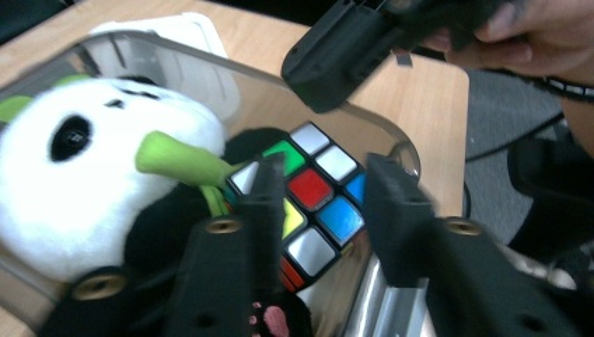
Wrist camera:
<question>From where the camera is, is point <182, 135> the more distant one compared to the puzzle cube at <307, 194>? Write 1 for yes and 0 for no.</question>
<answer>1</answer>
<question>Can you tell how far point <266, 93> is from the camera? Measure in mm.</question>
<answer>214mm</answer>
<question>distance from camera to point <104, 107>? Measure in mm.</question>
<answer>169mm</answer>
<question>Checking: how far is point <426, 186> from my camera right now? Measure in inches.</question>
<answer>12.1in</answer>
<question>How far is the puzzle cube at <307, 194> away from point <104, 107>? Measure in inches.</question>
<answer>4.9in</answer>
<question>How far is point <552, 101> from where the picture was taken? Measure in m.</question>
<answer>1.336m</answer>
